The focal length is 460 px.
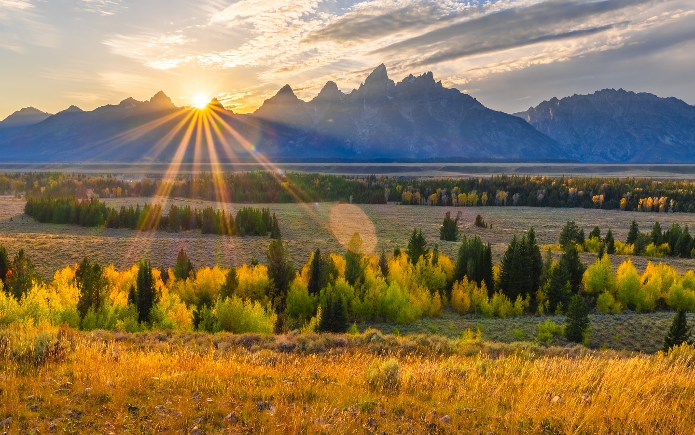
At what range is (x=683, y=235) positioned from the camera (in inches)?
2533

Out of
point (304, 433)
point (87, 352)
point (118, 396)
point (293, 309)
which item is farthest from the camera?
point (293, 309)

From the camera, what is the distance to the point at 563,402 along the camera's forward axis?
947 centimetres

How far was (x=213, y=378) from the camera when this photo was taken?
10567 millimetres

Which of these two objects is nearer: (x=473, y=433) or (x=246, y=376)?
(x=473, y=433)

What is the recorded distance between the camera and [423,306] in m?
37.3

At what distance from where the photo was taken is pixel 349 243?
6158 centimetres

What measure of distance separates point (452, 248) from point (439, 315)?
90.2 ft

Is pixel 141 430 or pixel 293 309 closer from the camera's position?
pixel 141 430

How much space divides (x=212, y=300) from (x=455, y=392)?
28.2m

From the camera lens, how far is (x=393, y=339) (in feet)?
75.0

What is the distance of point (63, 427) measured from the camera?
782 cm

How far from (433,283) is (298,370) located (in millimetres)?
30834

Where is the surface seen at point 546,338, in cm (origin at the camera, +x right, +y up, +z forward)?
(1296, -788, 2889)

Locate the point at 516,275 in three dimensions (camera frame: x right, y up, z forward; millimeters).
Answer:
(15514, -5383, 41106)

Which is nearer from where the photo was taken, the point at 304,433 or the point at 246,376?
the point at 304,433

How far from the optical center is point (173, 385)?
32.6 feet

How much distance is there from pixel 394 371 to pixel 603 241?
223ft

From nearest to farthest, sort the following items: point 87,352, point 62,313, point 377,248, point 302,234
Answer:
1. point 87,352
2. point 62,313
3. point 377,248
4. point 302,234

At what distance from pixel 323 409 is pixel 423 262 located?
35.5 metres

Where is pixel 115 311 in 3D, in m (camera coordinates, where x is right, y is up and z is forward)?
(-14.15, -5.83, 28.42)

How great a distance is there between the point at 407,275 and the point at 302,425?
3347 centimetres

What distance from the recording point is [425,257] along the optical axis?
154 feet
